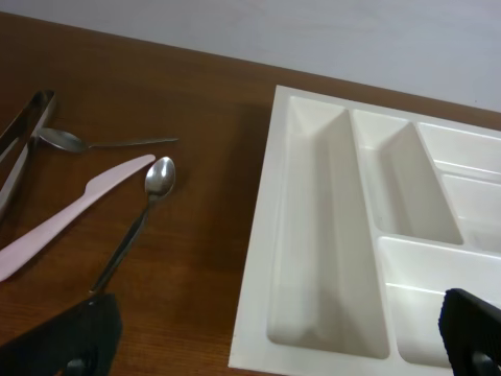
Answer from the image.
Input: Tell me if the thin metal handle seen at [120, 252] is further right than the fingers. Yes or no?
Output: no
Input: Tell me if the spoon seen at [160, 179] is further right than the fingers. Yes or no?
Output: no
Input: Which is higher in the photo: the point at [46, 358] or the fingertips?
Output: the fingertips
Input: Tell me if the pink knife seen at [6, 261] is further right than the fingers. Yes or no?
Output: no
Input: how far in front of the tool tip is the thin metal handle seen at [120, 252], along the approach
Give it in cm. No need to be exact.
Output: 14
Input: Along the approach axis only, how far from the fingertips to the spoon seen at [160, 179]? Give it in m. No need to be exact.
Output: 0.21
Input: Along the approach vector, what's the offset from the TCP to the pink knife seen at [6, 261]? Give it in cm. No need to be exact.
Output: 11
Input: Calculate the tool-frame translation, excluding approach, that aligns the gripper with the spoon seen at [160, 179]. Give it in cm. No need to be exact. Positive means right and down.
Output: -11, 6
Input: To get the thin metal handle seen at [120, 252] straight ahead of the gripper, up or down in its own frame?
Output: down
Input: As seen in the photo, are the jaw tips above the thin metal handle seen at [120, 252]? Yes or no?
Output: no
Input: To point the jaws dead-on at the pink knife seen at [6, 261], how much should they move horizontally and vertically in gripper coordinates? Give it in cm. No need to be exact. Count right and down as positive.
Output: -19, 7
